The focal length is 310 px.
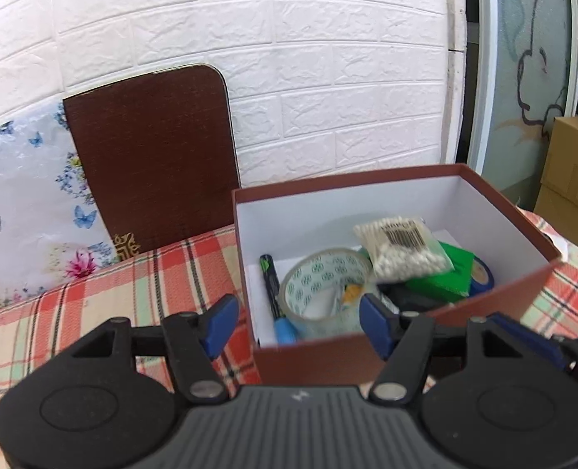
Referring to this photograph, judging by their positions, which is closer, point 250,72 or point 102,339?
point 102,339

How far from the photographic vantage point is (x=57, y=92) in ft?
0.911

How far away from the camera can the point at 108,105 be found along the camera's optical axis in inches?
12.08

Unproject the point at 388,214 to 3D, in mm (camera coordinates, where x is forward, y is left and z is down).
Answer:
(359, -119, -24)

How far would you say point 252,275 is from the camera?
13.77 inches

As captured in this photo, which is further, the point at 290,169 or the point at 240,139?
the point at 290,169

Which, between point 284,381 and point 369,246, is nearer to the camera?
point 284,381

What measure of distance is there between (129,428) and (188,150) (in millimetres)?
382

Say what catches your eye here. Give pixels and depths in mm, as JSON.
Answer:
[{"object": "checked cloth", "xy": [97, 291], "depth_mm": 348}]

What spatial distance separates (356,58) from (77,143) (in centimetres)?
43.4

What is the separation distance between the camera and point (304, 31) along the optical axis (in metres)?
0.384

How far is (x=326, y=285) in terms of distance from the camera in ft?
1.038

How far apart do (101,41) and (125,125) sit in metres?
0.119

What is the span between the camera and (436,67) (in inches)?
20.39

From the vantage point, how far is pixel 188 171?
0.396 metres

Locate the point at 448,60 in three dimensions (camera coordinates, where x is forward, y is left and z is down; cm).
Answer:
(52.0, -33.5, -36.7)

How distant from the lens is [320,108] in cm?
46.3

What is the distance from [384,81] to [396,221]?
1.081ft
